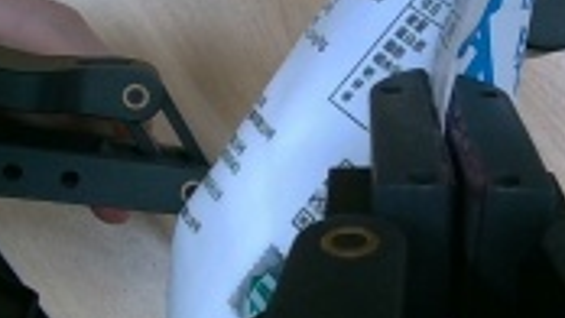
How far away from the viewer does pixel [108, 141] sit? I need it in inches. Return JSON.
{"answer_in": 5.9}

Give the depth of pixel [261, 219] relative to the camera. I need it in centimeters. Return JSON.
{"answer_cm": 12.2}

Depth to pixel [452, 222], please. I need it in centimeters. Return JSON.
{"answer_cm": 8.3}

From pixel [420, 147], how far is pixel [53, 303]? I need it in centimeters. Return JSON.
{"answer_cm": 21.0}

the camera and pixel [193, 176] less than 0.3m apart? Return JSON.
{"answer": true}

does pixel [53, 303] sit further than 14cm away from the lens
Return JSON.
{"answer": true}

